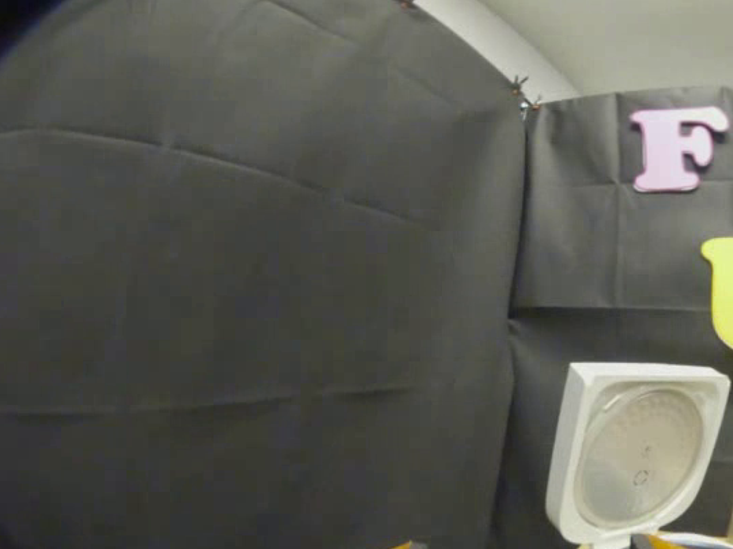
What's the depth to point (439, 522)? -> About 85.4 cm
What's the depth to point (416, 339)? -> About 92.9 cm
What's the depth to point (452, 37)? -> About 118.8 cm
